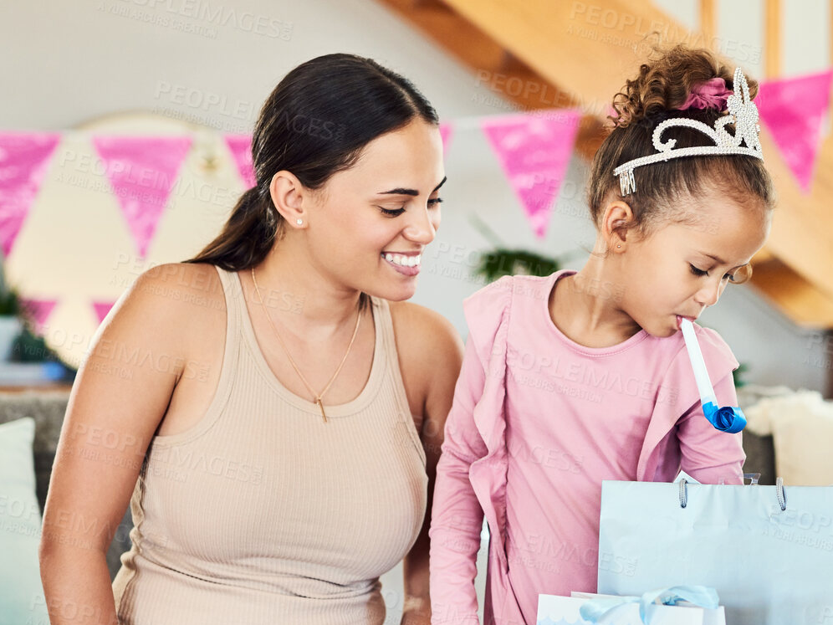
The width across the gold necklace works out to 0.4 ft.
